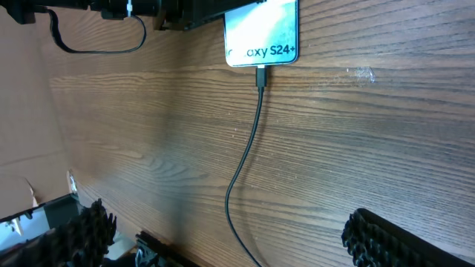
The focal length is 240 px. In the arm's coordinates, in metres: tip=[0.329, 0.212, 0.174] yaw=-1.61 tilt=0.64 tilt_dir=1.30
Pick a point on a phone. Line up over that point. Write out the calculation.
Phone: at (261, 24)
Going straight down, the gripper lands at: (345, 124)
Offset right in the picture ~ -0.095 m
Offset up in the picture ~ 0.097 m
Picture right, in the arm's axes = (cos(yaw), sin(yaw)) = (cos(-1.61), sin(-1.61)) = (-0.039, -0.999)
Picture up, in the arm's axes = (-sin(yaw), cos(yaw)) = (0.999, -0.039)
Move = offset right * picture right + offset up * picture up = -0.095 * (-0.039, -0.999) + 0.097 * (0.999, -0.039) = (0.101, 0.091) m
Target = tip + move = (0.329, 0.212) + (0.101, 0.091) = (0.430, 0.303) m
Distance to move = sqrt(0.101**2 + 0.091**2) = 0.136 m
Already lined up (within 0.02 m)? 0.136 >= 0.02, so no
